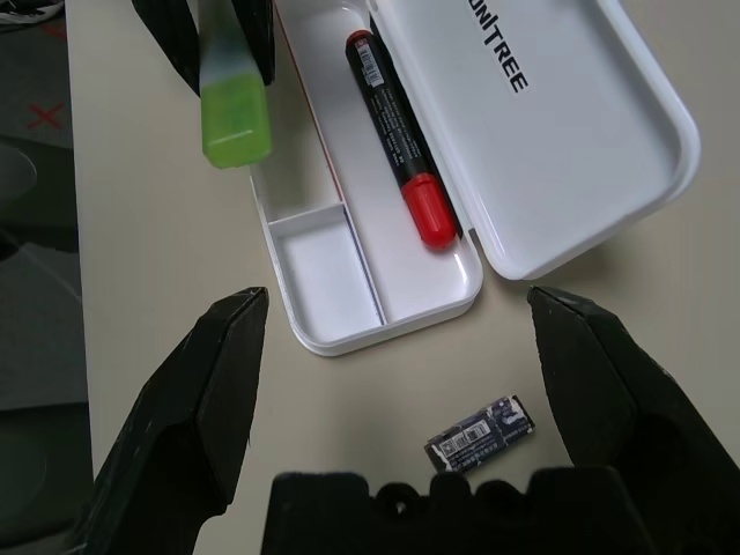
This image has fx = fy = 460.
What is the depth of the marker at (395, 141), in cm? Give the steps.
Physical size ≈ 1.6 cm
Endpoints: (383, 147), (415, 134)
Size in pixels = sqrt((415 - 383)^2 + (147 - 134)^2) = 35 px
Distance from the camera = focal length * physical size / size in pixels = 460 * 1.6 / 35 = 21.0 cm
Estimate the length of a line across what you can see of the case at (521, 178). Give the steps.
Physical size ≈ 17.9 cm
Endpoints: (252, 178), (692, 178)
Size in pixels = 692 - 252 = 440 px
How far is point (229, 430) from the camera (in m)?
0.09
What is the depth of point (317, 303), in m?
0.20
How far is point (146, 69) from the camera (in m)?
0.25
